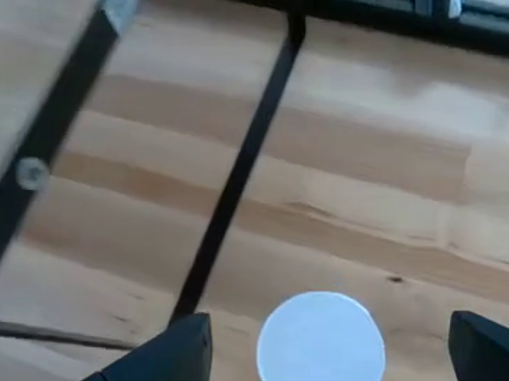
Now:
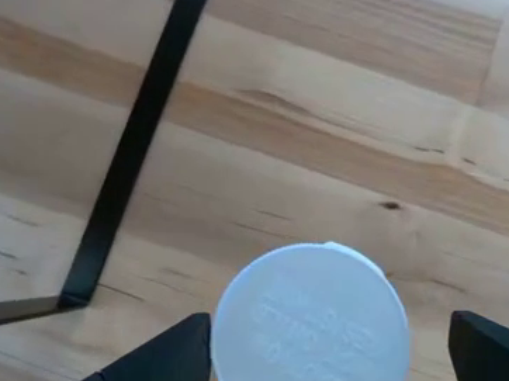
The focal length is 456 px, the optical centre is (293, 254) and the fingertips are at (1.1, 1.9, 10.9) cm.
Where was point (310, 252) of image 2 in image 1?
[317, 298]
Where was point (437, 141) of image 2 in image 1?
[429, 231]
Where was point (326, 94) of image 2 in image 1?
[345, 202]
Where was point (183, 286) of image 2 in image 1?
[242, 339]
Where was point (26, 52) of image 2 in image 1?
[143, 186]
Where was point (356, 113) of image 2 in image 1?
[367, 214]
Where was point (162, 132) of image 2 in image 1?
[230, 234]
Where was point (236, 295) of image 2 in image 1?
[269, 333]
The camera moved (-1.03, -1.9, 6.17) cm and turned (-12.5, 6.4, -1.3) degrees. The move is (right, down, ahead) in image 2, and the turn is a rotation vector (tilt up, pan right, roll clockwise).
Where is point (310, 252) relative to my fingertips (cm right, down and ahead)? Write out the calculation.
Match in image 1: (317, 298)
Lens distortion: small
Without the rotation = (317, 298) rotated by (12.5, -6.4, 1.3) degrees = (266, 198)
Shift in y = 198 - 252 = -54 px
Pixels from centre = 198 - 254 = -56 px
Depth = (focal length * move down - pixels from centre * move ahead) / shift = (456 * (-1.9) - (-56) * 6.17) / (-54) = (-866.4 - (-345.52)) / (-54) = -520.88 / (-54) = 9.6 cm
Right of the camera = (x - centre x) * depth / focal length = (310 - 293) * 9.6 / 456 = 0.4 cm
Down from the camera = (y - centre y) * depth / focal length = (252 - 254) * 9.6 / 456 = 0.0 cm
Offset = (right, down, depth) - fingertips = (0.4, 0.0, 9.6) - (1.1, 1.9, 10.9) = (-0.7, -1.9, -1.3) cm
If I closed now, would that point be between the fingertips? no
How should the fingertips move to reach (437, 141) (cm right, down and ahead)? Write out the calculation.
Match in image 1: (429, 231)
Lens distortion: small
Without the rotation = (429, 231) rotated by (12.5, -6.4, 1.3) degrees = (380, 133)
Shift in x = 380 - 437 = -57 px
Pixels from centre = 380 - 293 = 87 px
Depth = (focal length * move right - pixels from centre * move ahead) / shift = (456 * (-1.03) - 87 * 6.17) / (-57) = (-469.68 - 536.79) / (-57) = -1006.47 / (-57) = 17.7 cm
Right of the camera = (x - centre x) * depth / focal length = (437 - 293) * 17.7 / 456 = 5.6 cm
Down from the camera = (y - centre y) * depth / focal length = (141 - 254) * 17.7 / 456 = -4.4 cm
Offset = (right, down, depth) - fingertips = (5.6, -4.4, 17.7) - (1.1, 1.9, 10.9) = (4.5, -6.3, 6.8) cm
If I closed now, would that point be between the fingertips? no
